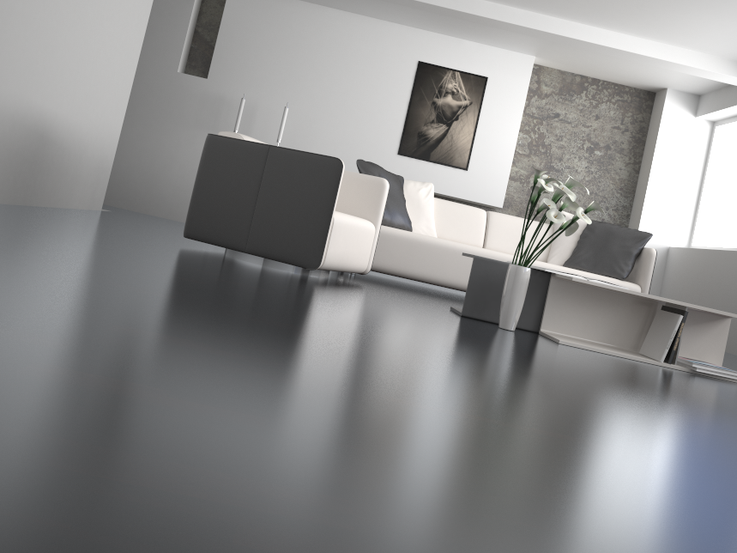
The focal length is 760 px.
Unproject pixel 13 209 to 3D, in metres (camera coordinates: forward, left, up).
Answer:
(4.08, 1.93, 0.36)

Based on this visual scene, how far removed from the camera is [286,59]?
24.9 ft

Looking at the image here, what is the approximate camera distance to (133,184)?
24.9 ft

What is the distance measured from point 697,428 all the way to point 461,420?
0.89 meters

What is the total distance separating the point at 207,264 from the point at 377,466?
2.59 metres

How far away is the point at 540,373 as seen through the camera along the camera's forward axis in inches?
92.5

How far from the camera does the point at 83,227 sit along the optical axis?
3950 millimetres

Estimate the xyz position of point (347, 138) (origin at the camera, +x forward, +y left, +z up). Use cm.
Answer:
(767, 22, 141)

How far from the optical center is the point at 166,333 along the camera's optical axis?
1611mm

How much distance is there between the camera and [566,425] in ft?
5.33

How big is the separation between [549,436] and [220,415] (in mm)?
676

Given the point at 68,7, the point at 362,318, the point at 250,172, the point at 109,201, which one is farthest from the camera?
the point at 109,201

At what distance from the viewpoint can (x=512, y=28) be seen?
650cm

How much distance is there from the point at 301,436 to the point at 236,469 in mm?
200

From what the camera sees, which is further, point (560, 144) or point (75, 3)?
point (560, 144)

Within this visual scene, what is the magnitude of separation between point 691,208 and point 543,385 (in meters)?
6.54

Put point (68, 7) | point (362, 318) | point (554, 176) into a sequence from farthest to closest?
point (554, 176), point (68, 7), point (362, 318)

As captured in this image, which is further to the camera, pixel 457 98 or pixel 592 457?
pixel 457 98

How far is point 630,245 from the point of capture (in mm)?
5637

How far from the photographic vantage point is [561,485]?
45.4 inches

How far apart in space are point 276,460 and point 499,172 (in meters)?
7.09

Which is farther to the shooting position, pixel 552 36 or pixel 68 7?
pixel 552 36

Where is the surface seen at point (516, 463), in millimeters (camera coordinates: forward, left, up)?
(1220, -230, -289)
